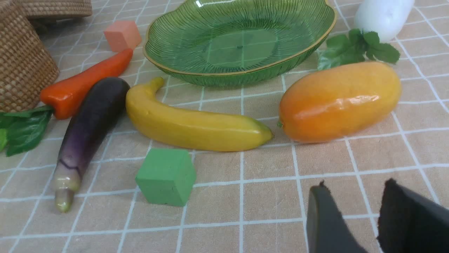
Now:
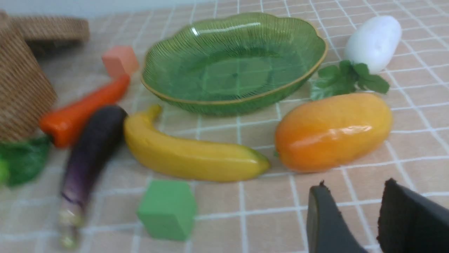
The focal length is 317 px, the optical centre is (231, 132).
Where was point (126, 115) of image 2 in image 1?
[128, 87]
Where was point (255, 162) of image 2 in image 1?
[258, 132]
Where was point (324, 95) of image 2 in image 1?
[331, 66]
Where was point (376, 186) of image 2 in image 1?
[378, 157]
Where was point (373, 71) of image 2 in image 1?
[383, 40]
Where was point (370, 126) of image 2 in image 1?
[378, 96]
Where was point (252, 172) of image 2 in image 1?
[254, 142]
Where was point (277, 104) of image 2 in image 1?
[282, 76]
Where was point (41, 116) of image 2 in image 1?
[44, 88]
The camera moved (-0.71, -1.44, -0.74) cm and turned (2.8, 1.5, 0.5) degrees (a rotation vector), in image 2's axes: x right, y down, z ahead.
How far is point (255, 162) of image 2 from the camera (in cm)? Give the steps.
Same point in image 1: (258, 132)
Lens distortion: small
Corrected for the turn = (258, 132) rotated by (-2.8, -1.5, -0.5) degrees = (250, 147)
Disparity in y = 147 − 162 = -15 px
Pixels from centre = 147 − 132 = 15 px
Depth = (focal length × move down − pixels from centre × move ahead) ÷ disparity = (317 × (-1.44) − 15 × (-0.74)) ÷ (-15) = (-456.48 − (-11.1)) ÷ (-15) = -445.38 ÷ (-15) = 29.7 cm
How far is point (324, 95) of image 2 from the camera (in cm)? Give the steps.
Same point in image 1: (331, 66)
Lens distortion: small
Corrected for the turn = (331, 66) rotated by (-2.8, -1.5, -0.5) degrees = (321, 82)
Disparity in y = 82 − 95 = -13 px
Pixels from centre = 82 − 132 = -50 px
Depth = (focal length × move down − pixels from centre × move ahead) ÷ disparity = (317 × (-1.44) − (-50) × (-0.74)) ÷ (-13) = (-456.48 − 37) ÷ (-13) = -493.48 ÷ (-13) = 38.0 cm
